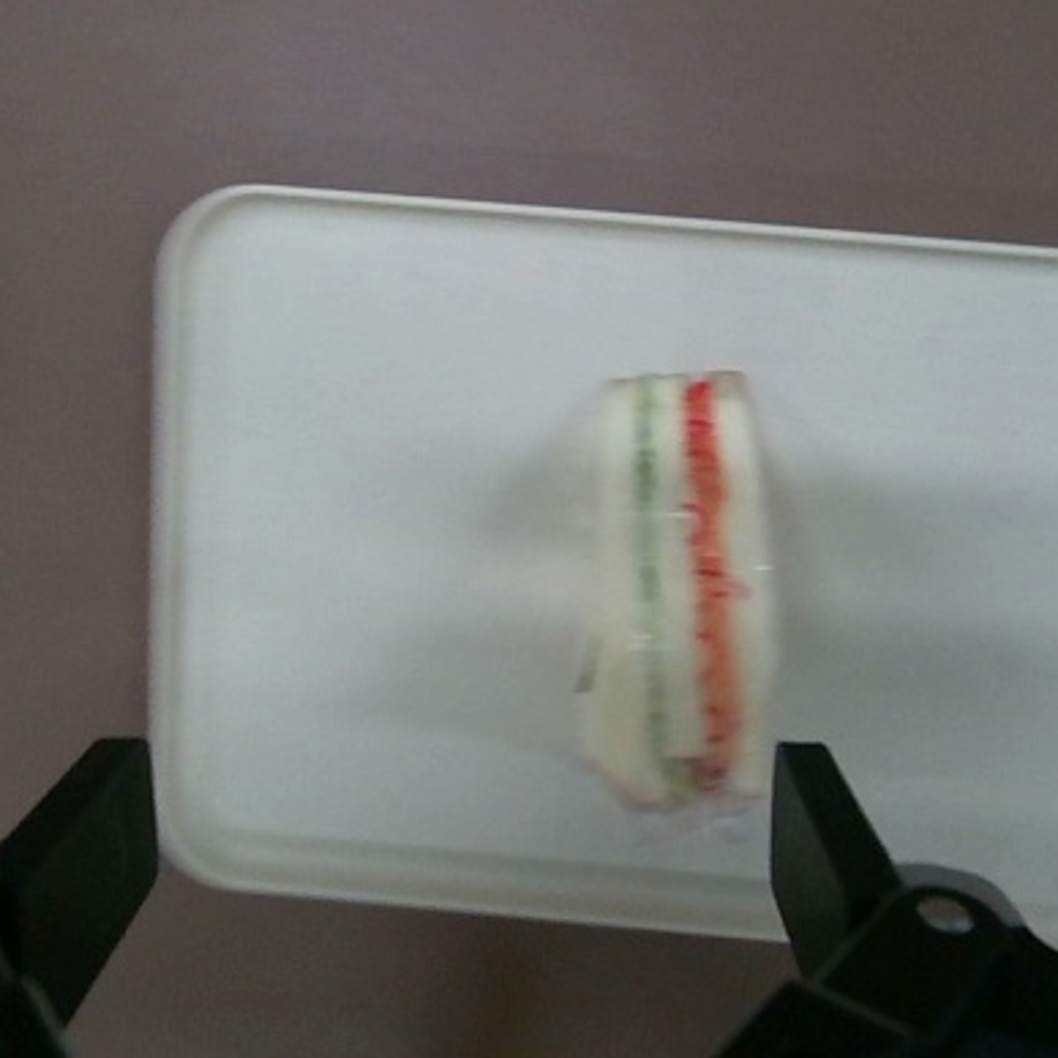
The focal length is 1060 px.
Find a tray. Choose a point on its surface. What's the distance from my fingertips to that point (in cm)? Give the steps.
Where the fingertips would meet: pixel (471, 756), depth: about 16.3 cm
Tray: pixel (353, 511), depth: about 38.9 cm
Ahead = object depth - fingertip depth = 38.9 - 16.3 = 22.6 cm
Right of the fingertips: about -6.0 cm
Down from the fingertips: about -1.8 cm
Total distance = sqrt(ahead^2 + right^2 + down^2) = sqrt(22.6^2 + (-6.0)^2 + (-1.8)^2) = 23.5 cm
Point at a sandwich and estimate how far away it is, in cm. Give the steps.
Position in the image: (685, 584)
Edges: (593, 591), (773, 591)
Size in pixels = 773 - 593 = 180 px
Actual size: about 5.6 cm
Distance = focal length * actual size / size in pixels = 1060 * 5.6 / 180 = 33.0 cm
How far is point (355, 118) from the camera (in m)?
0.370
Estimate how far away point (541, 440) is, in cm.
38.2
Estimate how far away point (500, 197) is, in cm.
37.2
